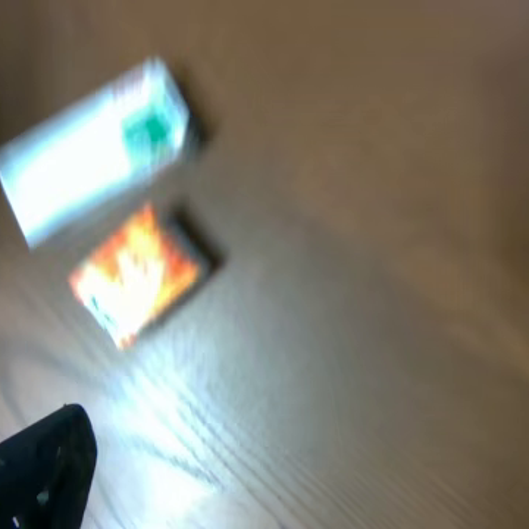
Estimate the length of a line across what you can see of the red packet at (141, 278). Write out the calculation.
Real size ≈ 5.4 cm
Edges: (107, 240), (168, 308)
Size in the image = √((168 - 107)² + (308 - 240)²) = 91 px
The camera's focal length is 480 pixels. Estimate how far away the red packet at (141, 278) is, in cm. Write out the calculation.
Distance from the camera = focal length · real size / size in the image = 480 · 5.4 / 91 = 28.5 cm
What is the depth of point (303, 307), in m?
0.30
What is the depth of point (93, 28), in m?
0.32
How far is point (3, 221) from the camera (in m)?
0.33
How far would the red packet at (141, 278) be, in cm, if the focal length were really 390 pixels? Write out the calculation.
Distance from the camera = focal length · real size / size in the image = 390 · 5.4 / 91 = 23.1 cm
